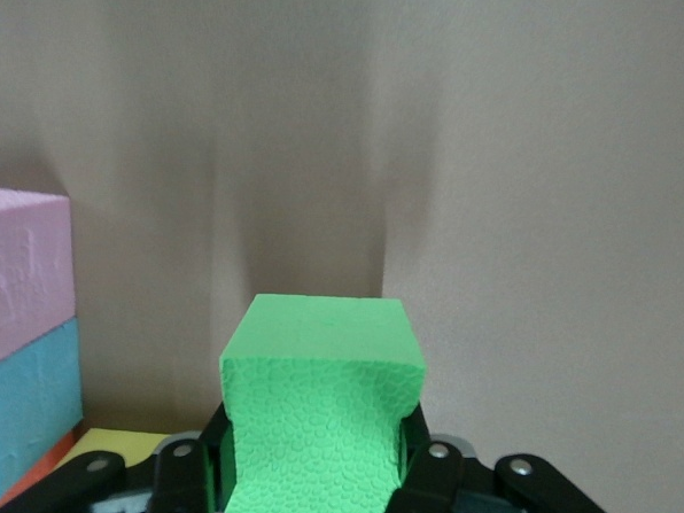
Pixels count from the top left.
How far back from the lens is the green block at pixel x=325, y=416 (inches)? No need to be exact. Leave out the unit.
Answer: 5
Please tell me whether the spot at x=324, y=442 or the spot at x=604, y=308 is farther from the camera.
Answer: spot at x=604, y=308
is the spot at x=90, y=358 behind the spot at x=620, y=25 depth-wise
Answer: yes
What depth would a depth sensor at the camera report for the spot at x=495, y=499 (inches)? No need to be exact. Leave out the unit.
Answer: 4
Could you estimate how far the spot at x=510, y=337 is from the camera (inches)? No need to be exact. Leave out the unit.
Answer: 9
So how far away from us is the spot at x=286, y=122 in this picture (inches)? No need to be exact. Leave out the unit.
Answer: 8
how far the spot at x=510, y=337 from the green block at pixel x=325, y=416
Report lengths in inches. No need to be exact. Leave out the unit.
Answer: 5
